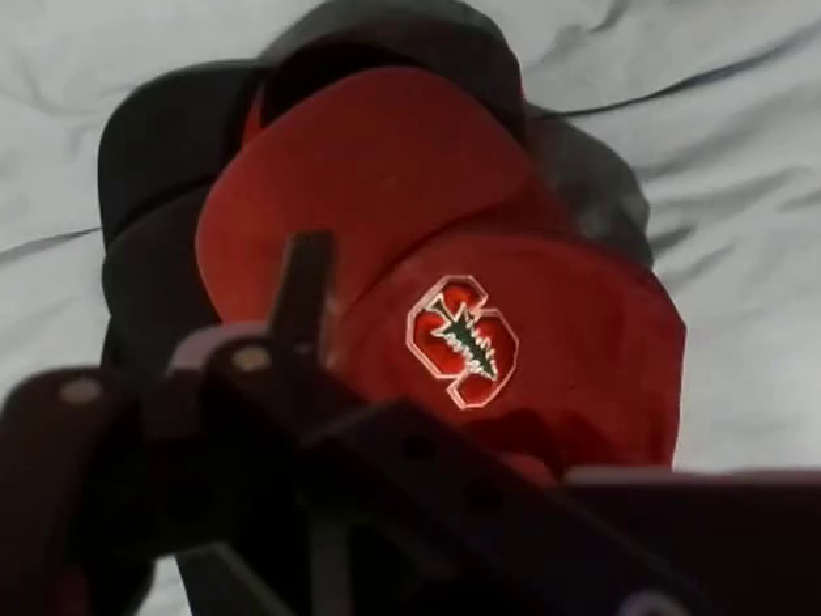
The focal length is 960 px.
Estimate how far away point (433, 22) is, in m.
0.454
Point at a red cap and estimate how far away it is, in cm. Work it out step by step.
Pixel: (497, 322)
Edge pixels: (243, 149), (678, 388)
Span in pixels = √((678 − 243)² + (388 − 149)²) = 496 px
Real span ≈ 19.3 cm
Depth = focal length × real span / span in pixels = 960 × 19.3 / 496 = 37.4 cm
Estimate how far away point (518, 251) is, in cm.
35.9
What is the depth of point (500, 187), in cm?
37.8
